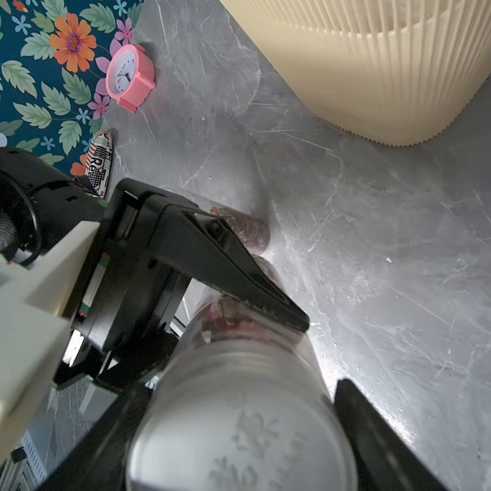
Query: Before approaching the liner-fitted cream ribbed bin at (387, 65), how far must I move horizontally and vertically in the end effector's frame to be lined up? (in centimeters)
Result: Right by 10.0 cm, then up by 10.2 cm
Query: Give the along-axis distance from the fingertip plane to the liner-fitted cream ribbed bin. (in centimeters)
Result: 14.7 cm
